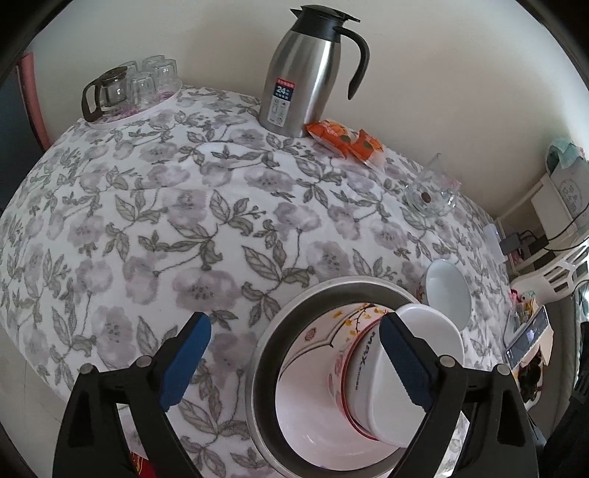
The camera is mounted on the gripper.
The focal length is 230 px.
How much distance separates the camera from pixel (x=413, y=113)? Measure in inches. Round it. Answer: Approximately 16 inches
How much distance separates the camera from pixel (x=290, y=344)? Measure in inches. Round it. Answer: Approximately 7 inches
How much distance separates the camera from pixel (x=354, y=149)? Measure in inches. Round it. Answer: Approximately 15 inches
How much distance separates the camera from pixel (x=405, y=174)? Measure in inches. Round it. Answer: Approximately 18 inches
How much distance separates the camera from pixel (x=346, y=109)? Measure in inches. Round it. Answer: Approximately 18 inches
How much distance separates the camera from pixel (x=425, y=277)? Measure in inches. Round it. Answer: Approximately 11 inches
